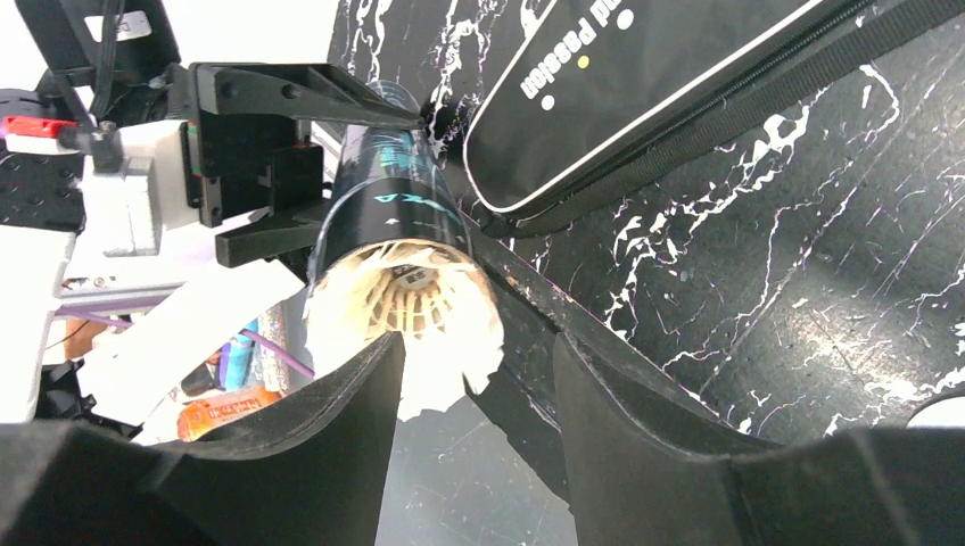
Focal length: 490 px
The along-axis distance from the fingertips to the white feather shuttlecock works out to 0.03 m.
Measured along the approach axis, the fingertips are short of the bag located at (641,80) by 0.23 m.
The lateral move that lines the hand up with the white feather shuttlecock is 0.03 m left.
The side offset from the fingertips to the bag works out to 0.11 m right.
